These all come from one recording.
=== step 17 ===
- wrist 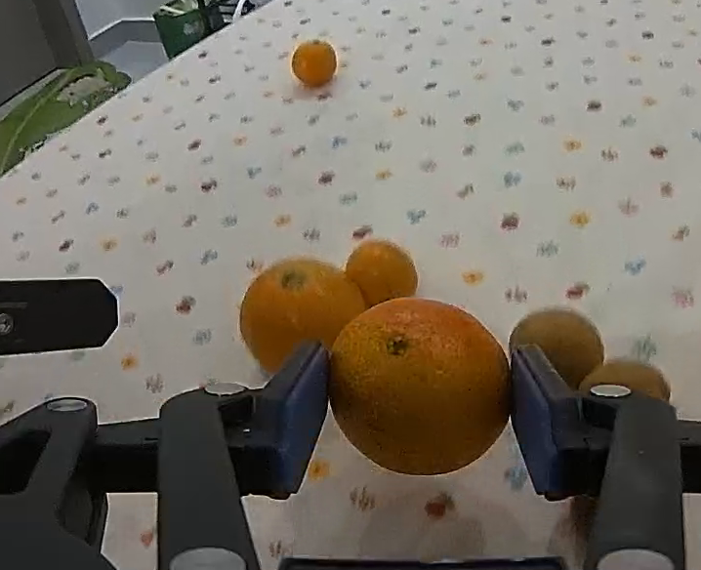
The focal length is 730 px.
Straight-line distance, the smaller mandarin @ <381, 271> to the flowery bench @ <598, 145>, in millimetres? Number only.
117
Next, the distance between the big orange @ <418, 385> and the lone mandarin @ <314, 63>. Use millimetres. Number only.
282
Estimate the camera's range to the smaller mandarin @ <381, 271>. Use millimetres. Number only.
227
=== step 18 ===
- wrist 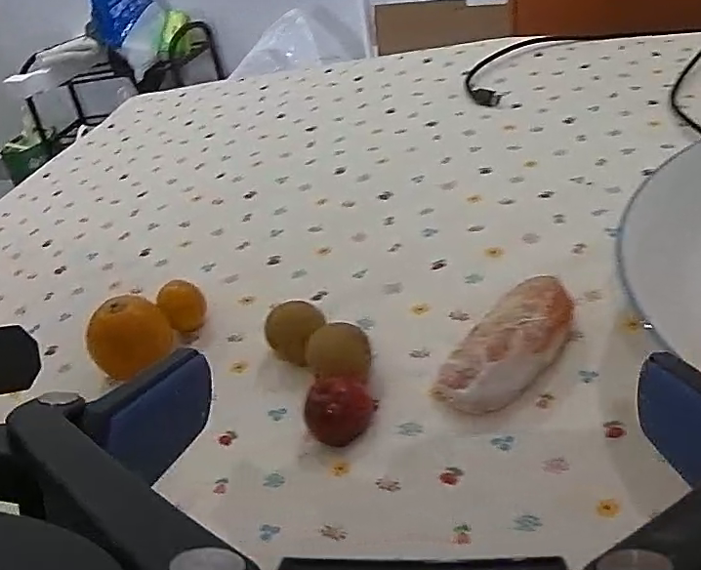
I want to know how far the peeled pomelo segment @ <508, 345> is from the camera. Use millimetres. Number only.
244
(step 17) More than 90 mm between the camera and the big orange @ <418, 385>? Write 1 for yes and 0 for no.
1
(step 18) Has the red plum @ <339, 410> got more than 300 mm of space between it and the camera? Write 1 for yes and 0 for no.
0
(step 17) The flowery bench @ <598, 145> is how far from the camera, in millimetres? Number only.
280
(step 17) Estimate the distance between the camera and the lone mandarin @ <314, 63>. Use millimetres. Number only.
369
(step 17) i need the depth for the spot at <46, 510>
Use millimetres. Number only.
69
